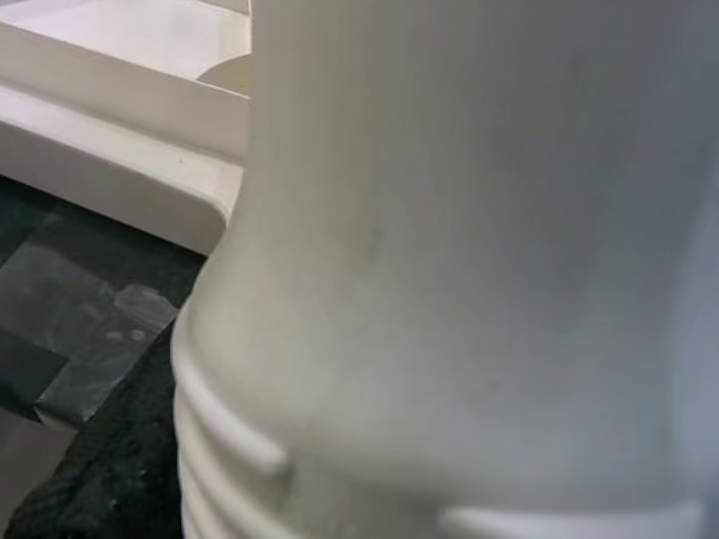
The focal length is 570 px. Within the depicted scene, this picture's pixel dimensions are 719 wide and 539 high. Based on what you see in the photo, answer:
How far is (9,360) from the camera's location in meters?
0.20

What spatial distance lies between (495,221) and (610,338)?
0.02 metres

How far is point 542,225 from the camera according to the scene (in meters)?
0.07

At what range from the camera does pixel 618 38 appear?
2.65 inches

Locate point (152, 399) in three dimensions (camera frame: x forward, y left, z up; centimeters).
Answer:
(6.9, 2.5, -1.5)

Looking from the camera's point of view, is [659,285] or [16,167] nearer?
[659,285]

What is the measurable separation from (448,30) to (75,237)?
212 millimetres

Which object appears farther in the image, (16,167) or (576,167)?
(16,167)

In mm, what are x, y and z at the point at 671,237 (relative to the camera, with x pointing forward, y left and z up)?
(75, -41, 4)

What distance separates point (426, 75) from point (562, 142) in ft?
0.06

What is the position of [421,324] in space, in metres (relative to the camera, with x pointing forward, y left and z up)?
(0.066, -0.007, -0.006)

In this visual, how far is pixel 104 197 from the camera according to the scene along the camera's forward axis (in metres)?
0.24

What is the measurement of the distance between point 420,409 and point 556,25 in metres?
0.05

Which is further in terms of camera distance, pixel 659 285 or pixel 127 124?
pixel 127 124

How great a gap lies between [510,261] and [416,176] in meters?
0.02

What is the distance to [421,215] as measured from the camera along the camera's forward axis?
0.07 metres

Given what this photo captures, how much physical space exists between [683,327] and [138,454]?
0.07 metres

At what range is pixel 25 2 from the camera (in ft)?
1.14

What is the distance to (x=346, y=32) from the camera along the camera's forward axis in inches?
2.96

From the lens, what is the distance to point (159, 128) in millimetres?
232

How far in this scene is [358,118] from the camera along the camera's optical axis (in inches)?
3.05
